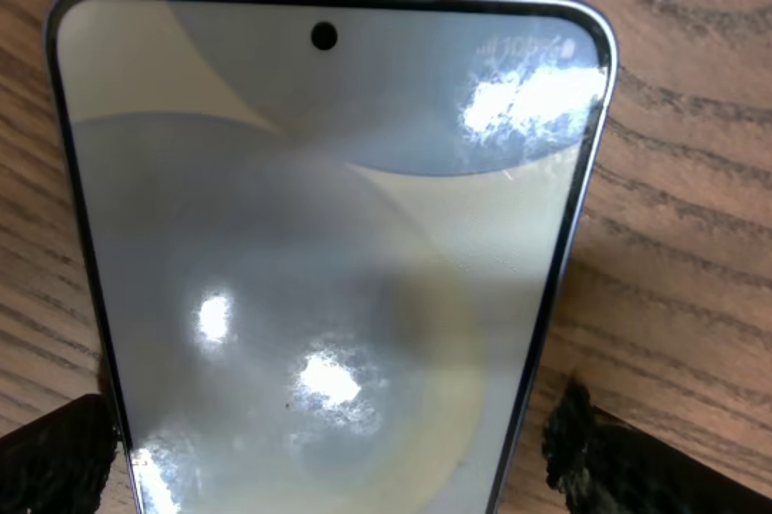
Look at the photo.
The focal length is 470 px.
Prompt: If the end effector should aim straight at the phone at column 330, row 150, what in-plane move is needed?
Response: Left 0.0 inches, then up 2.2 inches.

